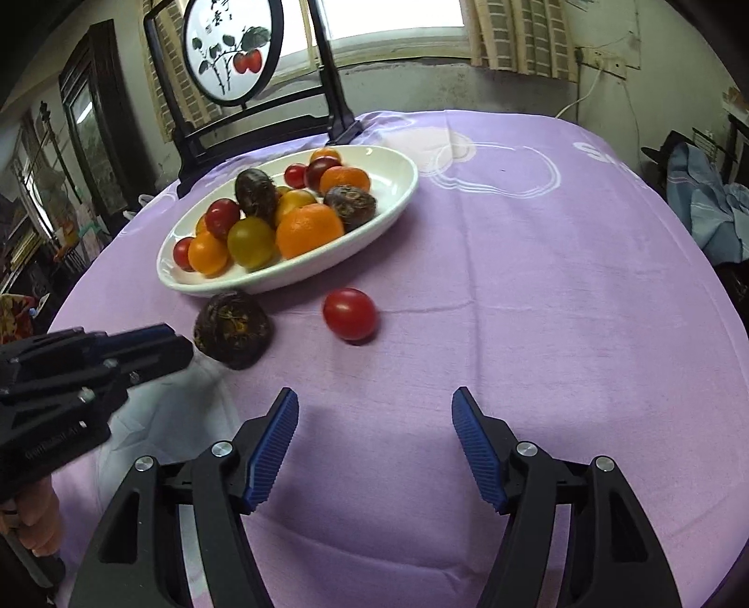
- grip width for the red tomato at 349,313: 1.1 in.
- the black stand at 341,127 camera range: 14.9 in.
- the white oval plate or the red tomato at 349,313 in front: The red tomato.
